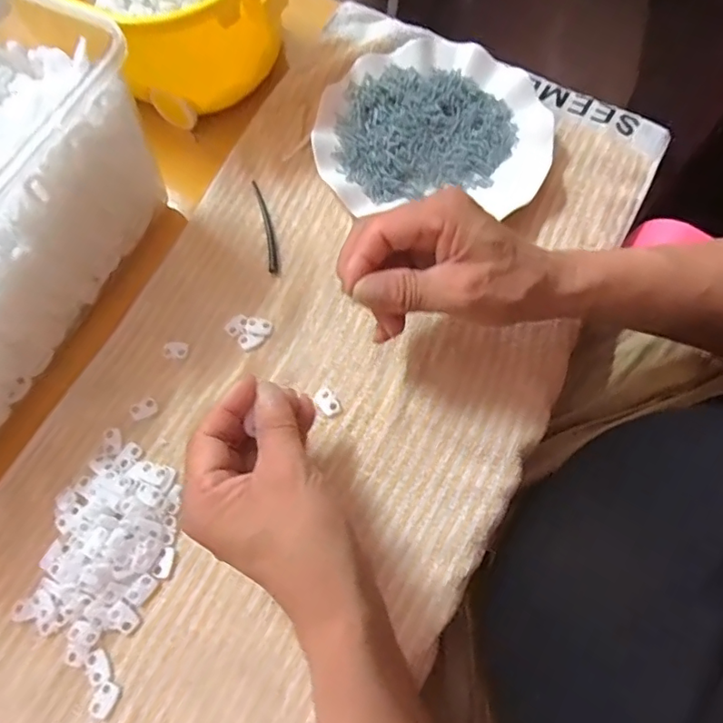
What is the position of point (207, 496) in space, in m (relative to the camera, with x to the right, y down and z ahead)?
(-0.076, 0.067, 0.258)

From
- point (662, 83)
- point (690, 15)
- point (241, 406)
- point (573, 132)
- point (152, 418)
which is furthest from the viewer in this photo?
point (662, 83)

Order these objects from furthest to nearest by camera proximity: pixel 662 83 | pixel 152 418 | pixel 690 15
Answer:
pixel 662 83, pixel 690 15, pixel 152 418

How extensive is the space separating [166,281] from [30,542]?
19.9 cm

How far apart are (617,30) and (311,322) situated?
1.211 metres

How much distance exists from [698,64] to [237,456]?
1.401m

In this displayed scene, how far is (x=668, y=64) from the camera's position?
116.5 centimetres

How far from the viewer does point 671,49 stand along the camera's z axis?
1133 mm

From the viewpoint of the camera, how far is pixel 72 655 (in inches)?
12.33

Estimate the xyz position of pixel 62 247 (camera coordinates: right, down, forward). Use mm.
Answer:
(-192, -73, 335)

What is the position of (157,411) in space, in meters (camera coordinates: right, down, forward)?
(-0.142, 0.035, 0.363)

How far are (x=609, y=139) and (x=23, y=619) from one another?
1.778ft

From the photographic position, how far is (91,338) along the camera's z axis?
15.80 inches

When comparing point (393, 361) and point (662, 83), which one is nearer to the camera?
point (393, 361)

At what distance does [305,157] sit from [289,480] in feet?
0.927

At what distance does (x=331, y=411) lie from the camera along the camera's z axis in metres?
0.356

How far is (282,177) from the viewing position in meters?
0.421

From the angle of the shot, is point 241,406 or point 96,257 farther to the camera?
point 96,257

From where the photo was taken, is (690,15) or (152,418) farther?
(690,15)

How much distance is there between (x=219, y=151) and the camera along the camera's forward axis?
1.509ft

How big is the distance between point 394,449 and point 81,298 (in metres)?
0.244

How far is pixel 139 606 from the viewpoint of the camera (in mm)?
321

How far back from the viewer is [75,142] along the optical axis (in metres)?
0.294
